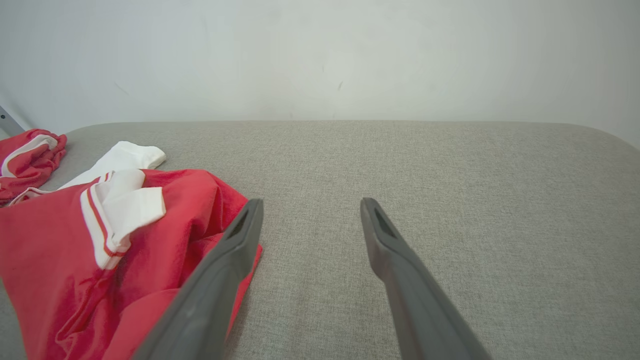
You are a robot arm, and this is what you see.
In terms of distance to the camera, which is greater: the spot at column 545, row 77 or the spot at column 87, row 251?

The spot at column 545, row 77.

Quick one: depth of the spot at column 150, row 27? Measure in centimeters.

48.0 centimetres.

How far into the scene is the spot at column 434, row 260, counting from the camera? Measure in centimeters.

19.8 centimetres.

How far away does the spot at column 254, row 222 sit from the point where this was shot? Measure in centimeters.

9.2 centimetres.

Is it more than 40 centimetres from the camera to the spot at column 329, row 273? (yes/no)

No.

